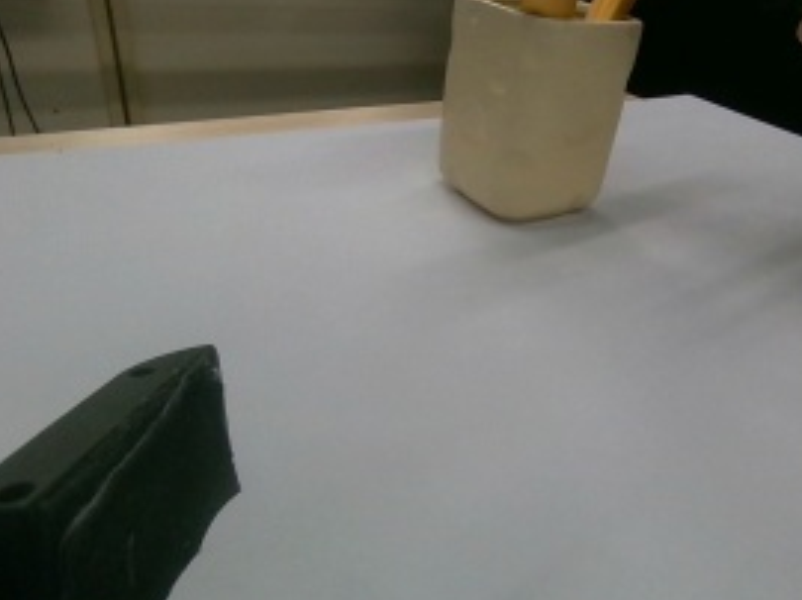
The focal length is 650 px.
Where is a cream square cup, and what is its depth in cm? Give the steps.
Location: (539, 69)
Opposite edges: (513, 216), (547, 17)
Size in the image = sqrt((547 - 513)^2 + (216 - 17)^2) = 202 px
True size: about 10.1 cm
Depth = focal length * true size / size in the image = 650 * 10.1 / 202 = 32.5 cm
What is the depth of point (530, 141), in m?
0.333
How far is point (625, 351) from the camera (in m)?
0.276
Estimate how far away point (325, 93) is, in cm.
163.3
